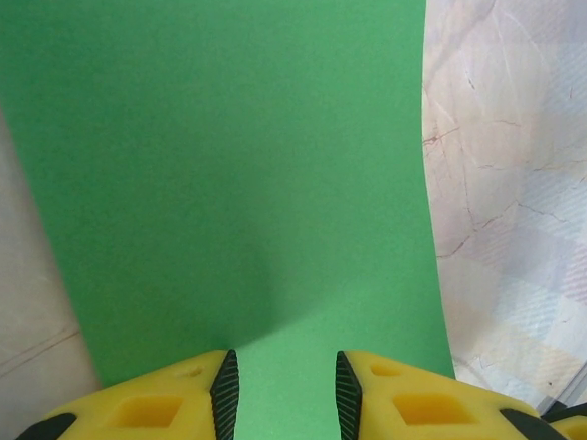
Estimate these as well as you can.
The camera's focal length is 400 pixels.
Query: Looking at this photo, what's the depth of point 218,183?
Result: 7.7 cm.
Query: Point 494,272 and point 160,237: which is further from the camera?
Result: Point 494,272.
Query: Which one is deeper in the image, point 49,263 or point 432,137?
Result: Point 432,137.
